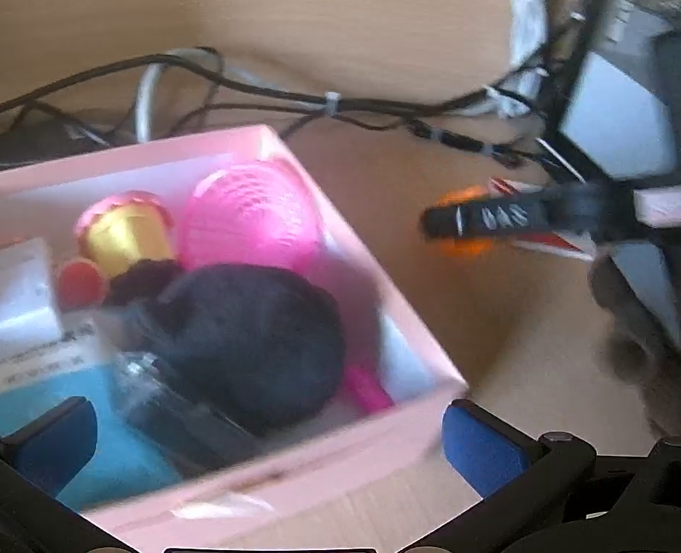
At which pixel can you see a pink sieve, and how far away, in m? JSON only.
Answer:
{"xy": [255, 221], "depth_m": 0.291}

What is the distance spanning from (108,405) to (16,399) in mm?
41

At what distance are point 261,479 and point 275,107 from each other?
1.029 feet

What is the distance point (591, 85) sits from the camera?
416 mm

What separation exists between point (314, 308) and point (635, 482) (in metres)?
0.157

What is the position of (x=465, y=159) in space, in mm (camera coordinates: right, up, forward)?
(109, 100, 457)

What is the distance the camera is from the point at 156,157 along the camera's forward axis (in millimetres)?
284

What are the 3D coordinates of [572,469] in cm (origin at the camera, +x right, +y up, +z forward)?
(4.2, -3.4, 8.6)

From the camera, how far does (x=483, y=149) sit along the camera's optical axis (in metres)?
0.467

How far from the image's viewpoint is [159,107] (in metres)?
0.379

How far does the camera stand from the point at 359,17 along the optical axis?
0.402 meters

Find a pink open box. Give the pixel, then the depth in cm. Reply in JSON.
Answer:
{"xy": [419, 334], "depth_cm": 22.2}

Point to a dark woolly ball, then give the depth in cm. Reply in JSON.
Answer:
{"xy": [258, 343], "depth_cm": 20.6}

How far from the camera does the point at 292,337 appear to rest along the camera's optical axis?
20.9cm

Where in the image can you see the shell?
(466, 249)

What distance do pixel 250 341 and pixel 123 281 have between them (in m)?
0.079

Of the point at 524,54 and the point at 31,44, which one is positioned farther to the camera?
the point at 524,54

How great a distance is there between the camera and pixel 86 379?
0.192 m

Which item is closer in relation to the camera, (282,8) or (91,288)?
(91,288)

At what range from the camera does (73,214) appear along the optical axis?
276 millimetres

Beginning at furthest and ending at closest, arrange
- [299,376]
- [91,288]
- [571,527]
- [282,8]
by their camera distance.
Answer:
[282,8] → [91,288] → [299,376] → [571,527]
